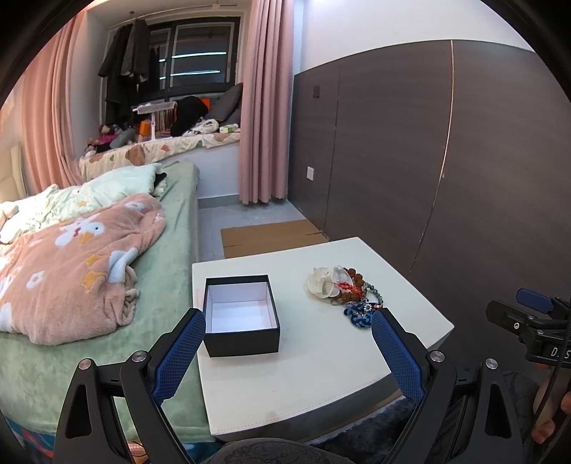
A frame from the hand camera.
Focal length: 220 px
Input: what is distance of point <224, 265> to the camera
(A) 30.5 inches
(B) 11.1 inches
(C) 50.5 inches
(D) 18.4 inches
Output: (D) 18.4 inches
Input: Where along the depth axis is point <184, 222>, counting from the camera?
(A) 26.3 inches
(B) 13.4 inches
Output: (A) 26.3 inches
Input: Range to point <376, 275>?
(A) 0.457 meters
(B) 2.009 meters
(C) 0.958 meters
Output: (A) 0.457 meters
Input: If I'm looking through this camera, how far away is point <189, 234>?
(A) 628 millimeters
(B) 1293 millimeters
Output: (A) 628 millimeters
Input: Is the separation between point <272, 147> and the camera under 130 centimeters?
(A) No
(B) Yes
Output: (A) No
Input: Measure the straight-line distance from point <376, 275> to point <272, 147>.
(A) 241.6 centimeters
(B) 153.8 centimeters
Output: (B) 153.8 centimeters
